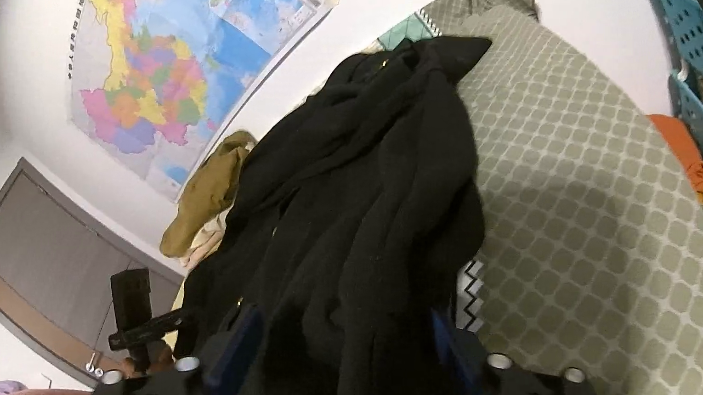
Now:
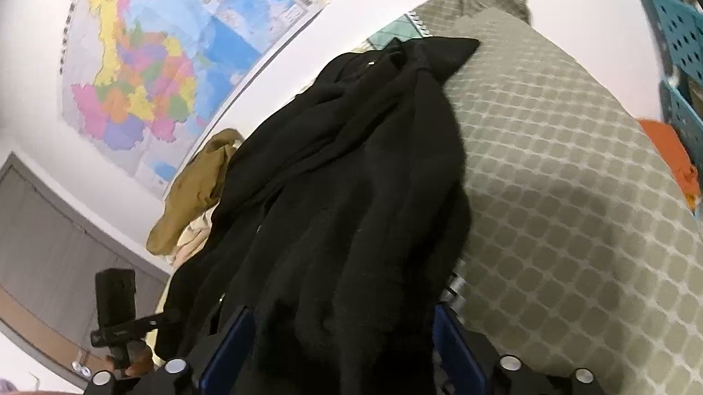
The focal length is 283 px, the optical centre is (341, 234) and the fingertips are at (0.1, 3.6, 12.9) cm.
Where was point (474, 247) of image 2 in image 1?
[492, 250]
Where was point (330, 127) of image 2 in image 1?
[343, 129]
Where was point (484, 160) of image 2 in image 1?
[500, 161]
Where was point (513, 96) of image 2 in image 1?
[526, 96]
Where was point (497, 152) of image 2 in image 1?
[513, 153]
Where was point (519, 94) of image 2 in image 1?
[533, 94]
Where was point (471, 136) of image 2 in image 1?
[487, 137]
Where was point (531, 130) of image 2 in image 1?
[546, 130]
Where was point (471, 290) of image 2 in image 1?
[489, 293]
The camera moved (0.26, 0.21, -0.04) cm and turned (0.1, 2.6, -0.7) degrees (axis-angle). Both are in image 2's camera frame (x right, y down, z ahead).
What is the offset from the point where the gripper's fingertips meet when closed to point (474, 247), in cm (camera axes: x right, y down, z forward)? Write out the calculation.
In image 1: (492, 250)
Lens distortion: too large to triangulate
Depth by eye ≈ 12.2 cm
Right of the camera ≈ 6.3 cm
Down from the camera ≈ 0.6 cm
From the fingertips = (right, down, depth) - fingertips = (6.3, 0.6, 12.2) - (0.1, 3.6, 12.9) = (6.2, -3.0, -0.7) cm
Is that point where the fingertips would close? no
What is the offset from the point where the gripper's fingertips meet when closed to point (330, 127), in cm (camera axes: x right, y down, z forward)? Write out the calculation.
In image 1: (343, 129)
Lens distortion: small
With the camera's turn undone = (343, 129) rotated by (-0.1, -2.6, 0.7) degrees = (331, 129)
Disparity in y = 129 - 127 = 2 px, too small to triangulate
Depth by eye ≈ 23.3 cm
Right of the camera ≈ -1.0 cm
Down from the camera ≈ -9.3 cm
From the fingertips = (right, down, depth) - fingertips = (-1.0, -9.3, 23.3) - (0.1, 3.6, 12.9) = (-1.1, -12.9, 10.4) cm
Is that point where the fingertips would close? no
